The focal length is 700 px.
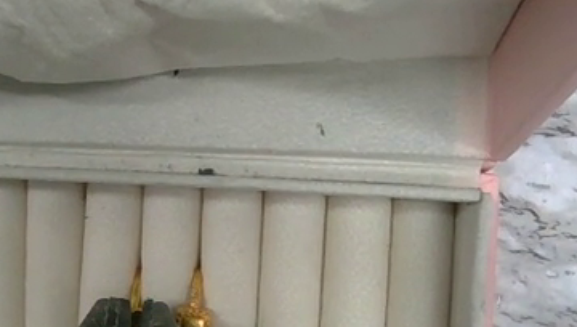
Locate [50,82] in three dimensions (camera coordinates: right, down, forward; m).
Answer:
(-0.044, -0.015, 0.125)

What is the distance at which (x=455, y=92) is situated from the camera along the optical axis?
0.435ft

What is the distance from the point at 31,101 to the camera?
0.451 feet

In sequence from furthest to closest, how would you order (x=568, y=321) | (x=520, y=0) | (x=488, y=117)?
(x=568, y=321) → (x=488, y=117) → (x=520, y=0)

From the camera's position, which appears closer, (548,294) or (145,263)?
(145,263)

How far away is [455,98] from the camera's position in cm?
13.3

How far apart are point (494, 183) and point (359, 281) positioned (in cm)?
3.2

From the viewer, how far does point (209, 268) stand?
0.148m

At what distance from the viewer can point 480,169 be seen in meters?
0.134

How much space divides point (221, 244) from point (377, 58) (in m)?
0.050

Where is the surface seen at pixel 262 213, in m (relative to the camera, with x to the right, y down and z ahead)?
(-0.006, 0.011, 0.150)

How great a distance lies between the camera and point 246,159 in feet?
0.450

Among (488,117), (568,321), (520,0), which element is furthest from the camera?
(568,321)

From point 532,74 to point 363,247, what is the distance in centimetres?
5.1

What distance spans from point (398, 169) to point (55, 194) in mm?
73

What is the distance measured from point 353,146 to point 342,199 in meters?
0.016

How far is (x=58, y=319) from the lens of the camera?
14.9 centimetres

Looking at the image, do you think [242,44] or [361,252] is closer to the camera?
[242,44]

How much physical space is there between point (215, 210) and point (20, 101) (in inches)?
1.84

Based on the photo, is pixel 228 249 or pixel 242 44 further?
pixel 228 249

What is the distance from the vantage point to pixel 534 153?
214 millimetres

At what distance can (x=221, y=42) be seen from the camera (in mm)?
113

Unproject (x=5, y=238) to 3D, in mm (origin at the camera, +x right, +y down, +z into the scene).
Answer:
(-64, 17, 149)
